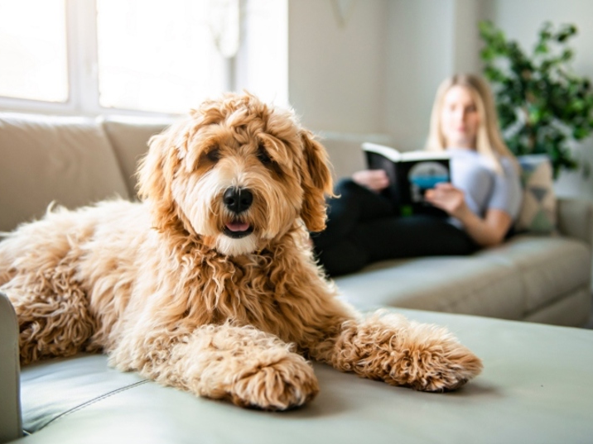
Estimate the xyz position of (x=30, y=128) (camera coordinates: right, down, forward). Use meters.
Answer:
(-0.97, -0.34, 2.12)

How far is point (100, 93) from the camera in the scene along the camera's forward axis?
10.5 feet

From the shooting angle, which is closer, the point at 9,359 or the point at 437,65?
the point at 9,359

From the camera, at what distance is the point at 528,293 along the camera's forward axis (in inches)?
117

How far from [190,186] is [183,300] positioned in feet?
0.90

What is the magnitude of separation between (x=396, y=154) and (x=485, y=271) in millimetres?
827

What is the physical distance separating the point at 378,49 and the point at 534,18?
146cm

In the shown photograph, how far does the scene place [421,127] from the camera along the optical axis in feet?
17.3

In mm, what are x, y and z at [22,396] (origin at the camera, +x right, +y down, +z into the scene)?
(-592, 378, 1259)

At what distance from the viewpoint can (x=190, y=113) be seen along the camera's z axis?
148 centimetres

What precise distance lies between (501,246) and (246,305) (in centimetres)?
238

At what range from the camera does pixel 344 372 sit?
1.38 meters

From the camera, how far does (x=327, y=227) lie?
8.01ft

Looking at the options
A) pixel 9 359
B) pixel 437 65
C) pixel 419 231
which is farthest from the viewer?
pixel 437 65

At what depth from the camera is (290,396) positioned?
3.52ft

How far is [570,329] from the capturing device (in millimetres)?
1685

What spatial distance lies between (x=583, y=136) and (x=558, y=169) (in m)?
0.32

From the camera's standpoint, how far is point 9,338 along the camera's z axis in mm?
1027

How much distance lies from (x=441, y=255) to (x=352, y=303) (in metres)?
1.24

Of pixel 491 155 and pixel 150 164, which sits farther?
pixel 491 155

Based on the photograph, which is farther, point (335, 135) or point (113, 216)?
point (335, 135)

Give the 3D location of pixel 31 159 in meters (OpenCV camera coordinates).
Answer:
(-0.93, -0.22, 2.04)

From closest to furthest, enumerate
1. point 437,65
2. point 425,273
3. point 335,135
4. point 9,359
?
1. point 9,359
2. point 425,273
3. point 335,135
4. point 437,65
